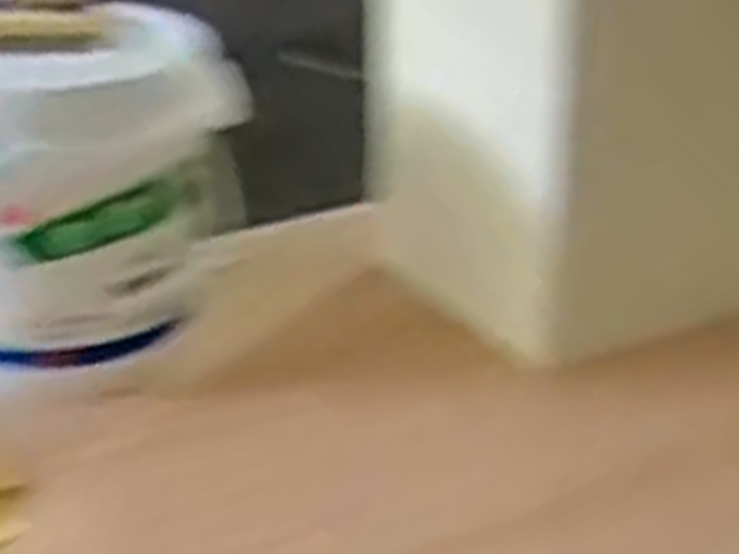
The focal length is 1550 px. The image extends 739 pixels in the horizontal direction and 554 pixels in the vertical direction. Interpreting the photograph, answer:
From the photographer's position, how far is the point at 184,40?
123.7 centimetres

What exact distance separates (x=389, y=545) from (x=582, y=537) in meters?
0.141

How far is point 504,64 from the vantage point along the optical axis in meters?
1.190

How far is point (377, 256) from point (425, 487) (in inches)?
11.14

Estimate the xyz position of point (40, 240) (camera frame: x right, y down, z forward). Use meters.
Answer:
(-0.237, -0.027, 1.131)

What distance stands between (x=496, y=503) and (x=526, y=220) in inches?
11.70

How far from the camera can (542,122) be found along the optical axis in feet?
3.949

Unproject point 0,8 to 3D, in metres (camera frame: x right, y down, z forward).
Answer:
(-0.287, -0.209, 1.224)

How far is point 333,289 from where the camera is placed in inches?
51.32

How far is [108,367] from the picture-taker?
1.205 metres

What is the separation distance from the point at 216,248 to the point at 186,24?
180 millimetres

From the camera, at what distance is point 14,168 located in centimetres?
112.4

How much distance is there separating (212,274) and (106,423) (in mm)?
167

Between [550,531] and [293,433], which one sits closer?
[550,531]

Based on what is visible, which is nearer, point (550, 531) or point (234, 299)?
point (550, 531)

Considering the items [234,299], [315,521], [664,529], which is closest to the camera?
[664,529]

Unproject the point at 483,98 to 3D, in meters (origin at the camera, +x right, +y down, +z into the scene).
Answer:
(0.090, -0.142, 1.226)

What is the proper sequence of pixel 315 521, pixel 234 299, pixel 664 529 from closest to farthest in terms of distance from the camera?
pixel 664 529, pixel 315 521, pixel 234 299

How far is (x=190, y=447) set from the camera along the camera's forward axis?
3.790 feet

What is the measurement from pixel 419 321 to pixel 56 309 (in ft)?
1.033

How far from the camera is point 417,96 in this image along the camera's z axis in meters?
1.290

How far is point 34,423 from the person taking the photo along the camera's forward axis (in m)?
1.159
